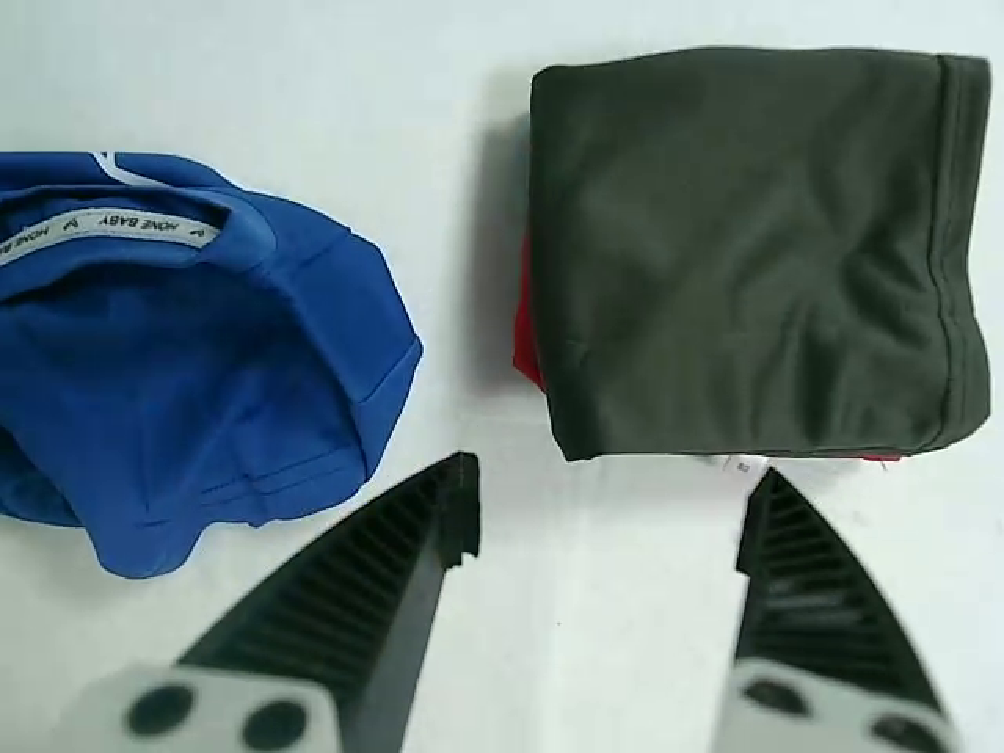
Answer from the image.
The distance between the camera and the folded dark shirt near x=753, y=251 comes out to 258 mm.
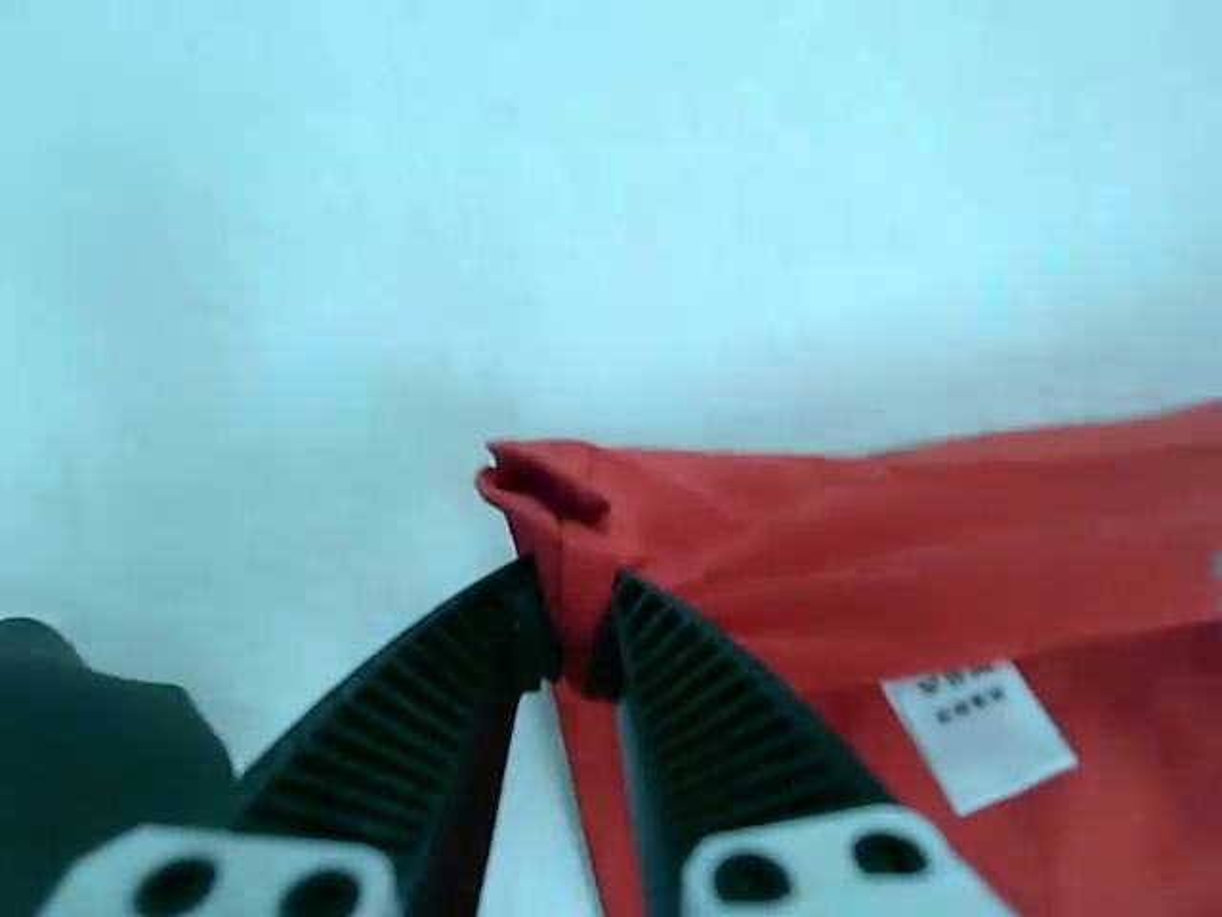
The distance between the camera and the white label near x=974, y=726 comes out to 188 mm.
